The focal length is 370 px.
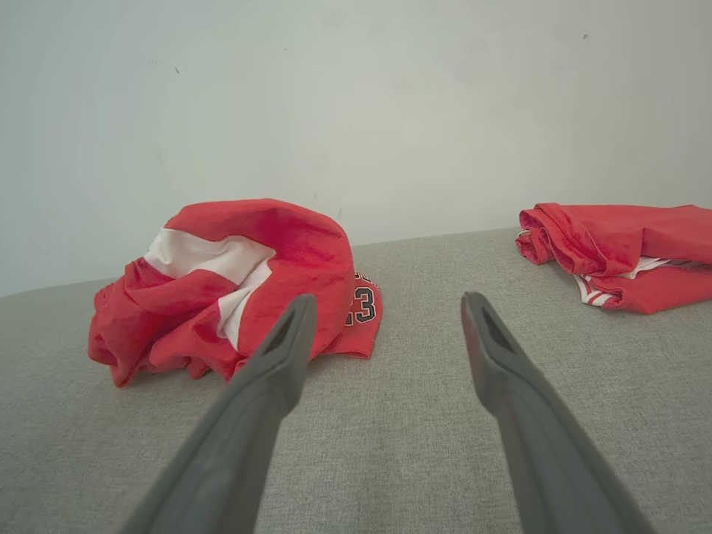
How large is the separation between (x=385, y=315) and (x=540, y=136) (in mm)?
416

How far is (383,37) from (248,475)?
1.896ft

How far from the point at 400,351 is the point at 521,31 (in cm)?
48.3

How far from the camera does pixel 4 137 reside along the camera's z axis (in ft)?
2.176

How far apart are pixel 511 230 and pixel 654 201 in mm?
308

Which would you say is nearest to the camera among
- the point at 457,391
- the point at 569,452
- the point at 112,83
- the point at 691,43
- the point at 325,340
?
the point at 569,452

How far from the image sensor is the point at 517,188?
0.566 metres

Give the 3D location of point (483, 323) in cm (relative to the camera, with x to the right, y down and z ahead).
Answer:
(3.4, 1.5, 9.3)

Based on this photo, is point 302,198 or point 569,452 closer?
point 569,452

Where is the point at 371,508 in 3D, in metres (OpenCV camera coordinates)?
(0.007, 0.119, 0.169)

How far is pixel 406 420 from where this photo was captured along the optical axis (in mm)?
206

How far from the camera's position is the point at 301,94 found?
0.565 meters

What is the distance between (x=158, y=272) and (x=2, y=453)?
0.545 ft

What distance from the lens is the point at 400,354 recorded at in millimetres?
255

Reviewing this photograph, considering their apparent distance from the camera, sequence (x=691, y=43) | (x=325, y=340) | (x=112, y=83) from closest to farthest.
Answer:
(x=325, y=340) < (x=691, y=43) < (x=112, y=83)

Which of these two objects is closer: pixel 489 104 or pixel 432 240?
pixel 432 240

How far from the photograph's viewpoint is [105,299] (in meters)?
0.261

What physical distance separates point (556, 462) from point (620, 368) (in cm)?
20.0

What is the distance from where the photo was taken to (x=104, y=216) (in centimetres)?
69.6

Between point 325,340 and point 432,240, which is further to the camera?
point 432,240

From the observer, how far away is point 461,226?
23.75 inches

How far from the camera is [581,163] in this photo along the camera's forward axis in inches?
21.03

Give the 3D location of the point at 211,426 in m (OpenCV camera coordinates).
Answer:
(-0.026, 0.029, 0.068)
